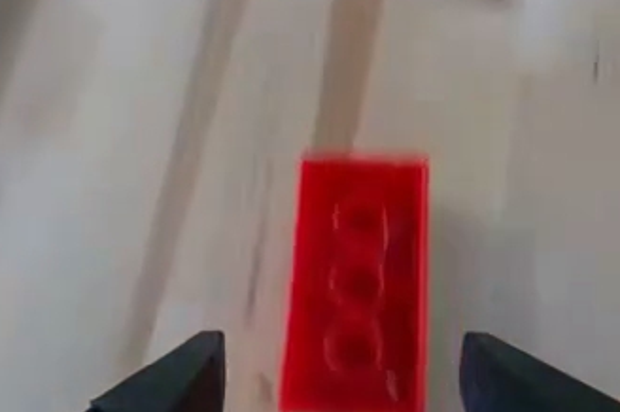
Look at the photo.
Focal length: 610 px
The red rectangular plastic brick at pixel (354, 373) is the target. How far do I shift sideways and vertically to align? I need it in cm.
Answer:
The move is 0.3 cm right and 1.6 cm down.
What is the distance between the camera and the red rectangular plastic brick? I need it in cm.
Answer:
About 13.7 cm from the camera.
